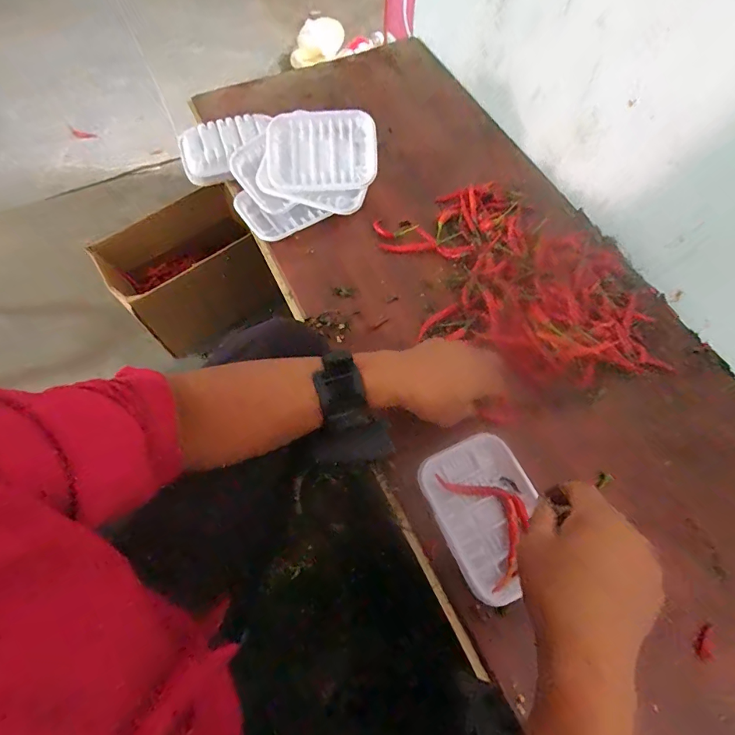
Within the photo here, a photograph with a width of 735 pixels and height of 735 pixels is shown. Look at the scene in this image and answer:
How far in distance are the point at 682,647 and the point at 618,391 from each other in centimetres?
22.8

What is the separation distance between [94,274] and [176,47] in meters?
0.613

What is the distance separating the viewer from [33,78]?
1.036m

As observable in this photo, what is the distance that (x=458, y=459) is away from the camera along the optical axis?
1.358 ft

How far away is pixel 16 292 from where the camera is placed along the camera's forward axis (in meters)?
1.011

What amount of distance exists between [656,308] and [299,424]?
426 millimetres

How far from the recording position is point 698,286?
0.481 m

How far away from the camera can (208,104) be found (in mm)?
650

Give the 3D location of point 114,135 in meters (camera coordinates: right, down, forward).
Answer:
(-0.666, -0.611, 1.126)

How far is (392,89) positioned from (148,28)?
76.0 centimetres

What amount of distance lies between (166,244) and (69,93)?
2.330 ft

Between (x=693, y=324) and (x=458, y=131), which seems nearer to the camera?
(x=693, y=324)

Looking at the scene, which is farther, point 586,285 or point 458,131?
point 458,131

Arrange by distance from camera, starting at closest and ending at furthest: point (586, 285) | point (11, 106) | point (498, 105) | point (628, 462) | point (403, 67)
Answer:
point (628, 462) → point (586, 285) → point (498, 105) → point (403, 67) → point (11, 106)

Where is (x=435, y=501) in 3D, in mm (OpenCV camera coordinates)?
(64, 126, 402)

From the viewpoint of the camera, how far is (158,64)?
1104 millimetres

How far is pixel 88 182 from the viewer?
0.969 m

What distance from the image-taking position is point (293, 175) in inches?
21.28

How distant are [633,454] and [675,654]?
169mm

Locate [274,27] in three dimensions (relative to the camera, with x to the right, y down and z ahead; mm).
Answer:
(-258, -939, 1180)

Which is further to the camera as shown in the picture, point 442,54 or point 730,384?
point 442,54

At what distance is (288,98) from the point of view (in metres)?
0.674

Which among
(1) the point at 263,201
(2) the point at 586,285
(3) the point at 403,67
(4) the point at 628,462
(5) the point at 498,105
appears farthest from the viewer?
(3) the point at 403,67
